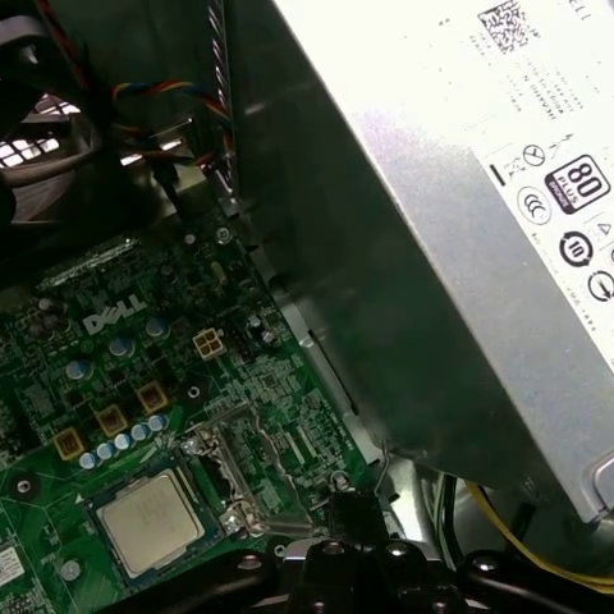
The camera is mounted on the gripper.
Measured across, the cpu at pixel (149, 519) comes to 3 centimetres.
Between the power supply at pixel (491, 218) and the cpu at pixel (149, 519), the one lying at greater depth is the cpu.
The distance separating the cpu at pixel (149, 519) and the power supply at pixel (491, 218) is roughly 18 centimetres.
